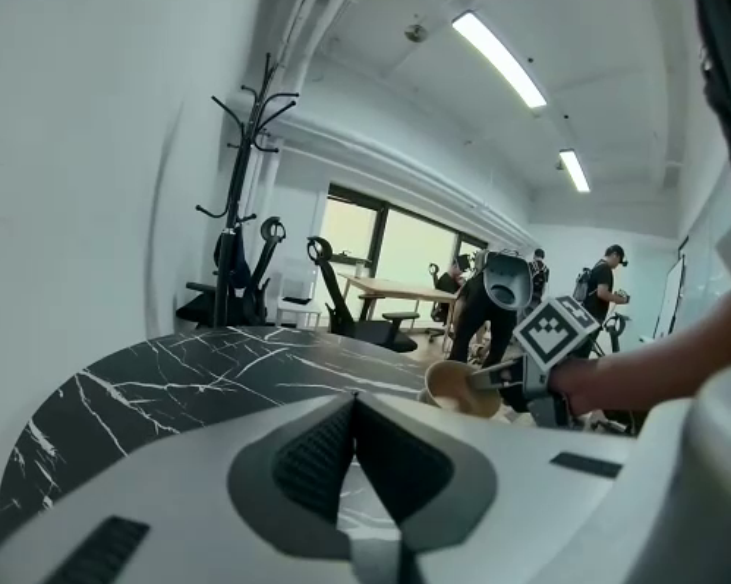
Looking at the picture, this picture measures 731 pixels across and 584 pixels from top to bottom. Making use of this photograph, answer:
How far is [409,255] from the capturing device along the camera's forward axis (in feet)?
11.165

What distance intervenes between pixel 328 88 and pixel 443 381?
2870 millimetres

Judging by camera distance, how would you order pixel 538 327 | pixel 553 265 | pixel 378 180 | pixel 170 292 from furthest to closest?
pixel 553 265, pixel 378 180, pixel 170 292, pixel 538 327

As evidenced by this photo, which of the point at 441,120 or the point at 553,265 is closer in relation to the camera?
the point at 441,120

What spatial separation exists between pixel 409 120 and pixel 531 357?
3.192 metres

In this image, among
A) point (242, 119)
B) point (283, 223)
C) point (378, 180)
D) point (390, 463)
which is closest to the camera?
point (390, 463)

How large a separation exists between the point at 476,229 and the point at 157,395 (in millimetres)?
4425

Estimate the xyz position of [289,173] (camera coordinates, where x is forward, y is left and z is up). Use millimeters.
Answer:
(2057, 791, 1255)

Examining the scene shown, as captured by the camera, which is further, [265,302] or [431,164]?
[431,164]

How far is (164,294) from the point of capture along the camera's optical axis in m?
0.908

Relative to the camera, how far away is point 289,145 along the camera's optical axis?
194.7 centimetres

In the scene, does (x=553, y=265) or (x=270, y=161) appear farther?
(x=553, y=265)

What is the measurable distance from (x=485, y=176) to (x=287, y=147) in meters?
3.197

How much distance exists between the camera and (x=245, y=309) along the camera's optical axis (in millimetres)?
1288

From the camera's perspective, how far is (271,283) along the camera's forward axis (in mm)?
2137

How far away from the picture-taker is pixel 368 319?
2051 millimetres

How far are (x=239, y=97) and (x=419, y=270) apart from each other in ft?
10.590

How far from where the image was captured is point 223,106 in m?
0.616

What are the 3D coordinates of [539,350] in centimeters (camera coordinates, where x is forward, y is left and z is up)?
(22.3, -20.6, -7.0)

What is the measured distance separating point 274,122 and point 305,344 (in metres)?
1.974

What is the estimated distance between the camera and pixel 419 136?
2.525 m

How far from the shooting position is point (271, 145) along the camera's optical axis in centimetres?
176.3

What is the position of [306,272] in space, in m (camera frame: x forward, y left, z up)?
(2.315, 0.631, 0.205)
